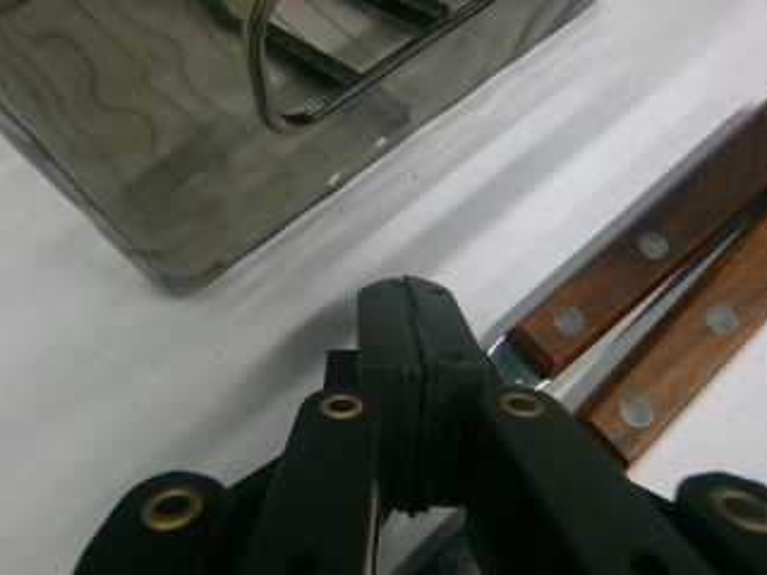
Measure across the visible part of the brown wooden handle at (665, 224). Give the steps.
True size ~ 1.3 cm
Opposite edges: (651, 207), (692, 254)
Apparent size = sqrt((692 - 651)**2 + (254 - 207)**2) = 62 px
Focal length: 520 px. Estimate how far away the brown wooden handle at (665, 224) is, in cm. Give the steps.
Depth = focal length * true size / apparent size = 520 * 1.3 / 62 = 10.9 cm
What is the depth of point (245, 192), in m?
0.102
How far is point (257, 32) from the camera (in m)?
0.074
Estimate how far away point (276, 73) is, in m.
0.142
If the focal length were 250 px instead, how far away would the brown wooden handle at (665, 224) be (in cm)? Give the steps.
Depth = focal length * true size / apparent size = 250 * 1.3 / 62 = 5.2 cm
